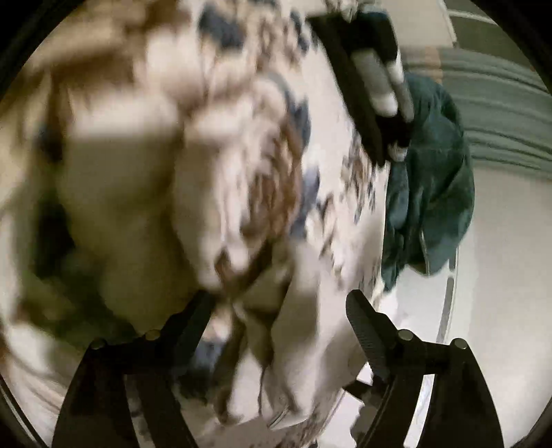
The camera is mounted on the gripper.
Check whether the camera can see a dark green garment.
yes

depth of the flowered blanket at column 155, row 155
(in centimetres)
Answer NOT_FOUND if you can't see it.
8.4

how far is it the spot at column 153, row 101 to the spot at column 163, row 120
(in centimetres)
1.1

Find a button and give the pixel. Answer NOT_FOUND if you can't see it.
NOT_FOUND

